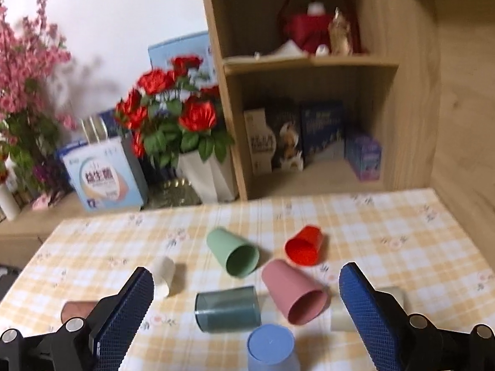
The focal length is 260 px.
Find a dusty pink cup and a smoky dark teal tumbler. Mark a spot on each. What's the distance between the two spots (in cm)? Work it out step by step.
Dusty pink cup: pixel (294, 296), depth ≈ 34.4 cm
Smoky dark teal tumbler: pixel (227, 309), depth ≈ 35.2 cm
Offset in the image plane ≈ 9.6 cm
Depth offset = 35.2 - 34.4 = 0.8 cm
Distance = sqrt(offset in the image plane^2 + depth offset^2) = sqrt(9.6^2 + 0.8^2) = 9.6 cm
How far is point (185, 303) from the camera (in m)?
0.439
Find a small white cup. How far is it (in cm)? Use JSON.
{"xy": [164, 275], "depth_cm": 44.3}
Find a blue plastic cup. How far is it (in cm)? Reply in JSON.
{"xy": [272, 359], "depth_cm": 23.5}
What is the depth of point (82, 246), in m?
0.637
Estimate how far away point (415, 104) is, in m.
0.505
